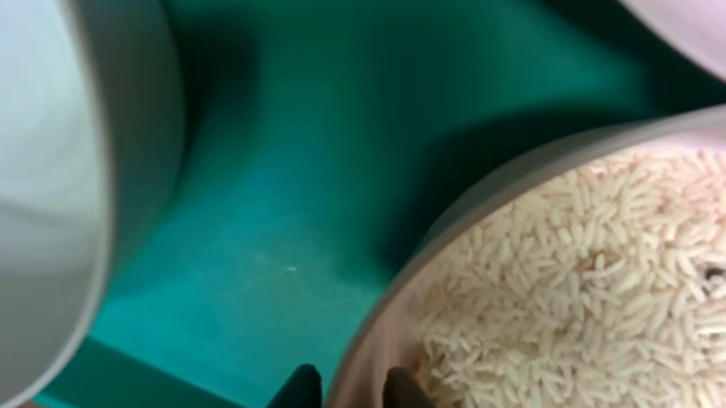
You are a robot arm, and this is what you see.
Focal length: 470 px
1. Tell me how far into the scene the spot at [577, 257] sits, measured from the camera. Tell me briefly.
9.4 cm from the camera.
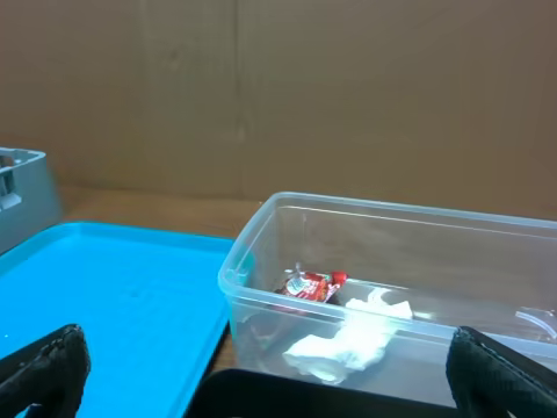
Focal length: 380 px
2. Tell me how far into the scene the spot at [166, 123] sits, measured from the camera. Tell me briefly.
61.2 cm from the camera.
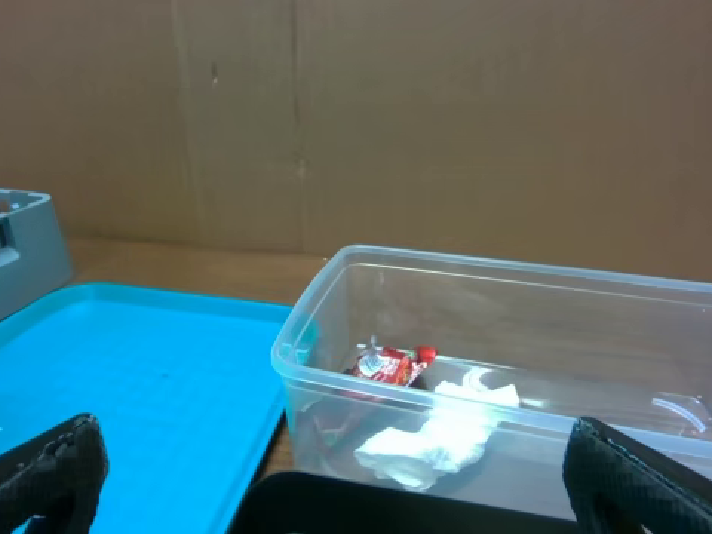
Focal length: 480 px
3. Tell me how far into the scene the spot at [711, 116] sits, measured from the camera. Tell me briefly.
50.8 cm from the camera.
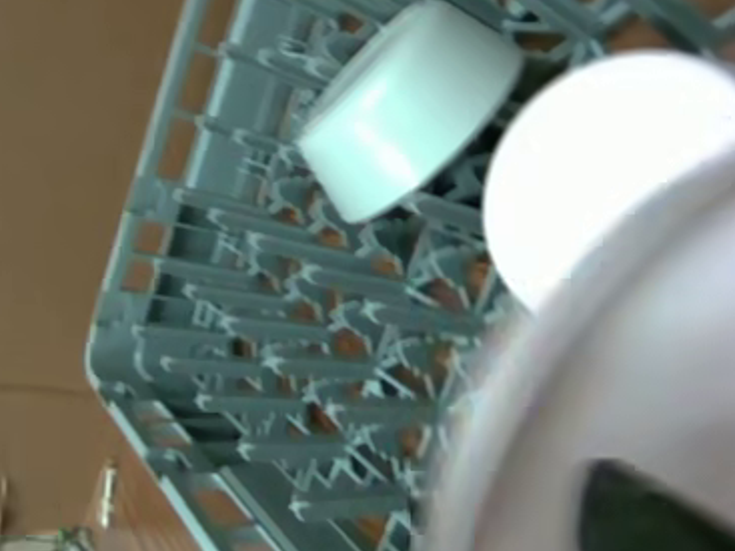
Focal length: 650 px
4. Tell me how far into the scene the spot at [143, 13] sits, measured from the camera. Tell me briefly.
55.0 cm from the camera.
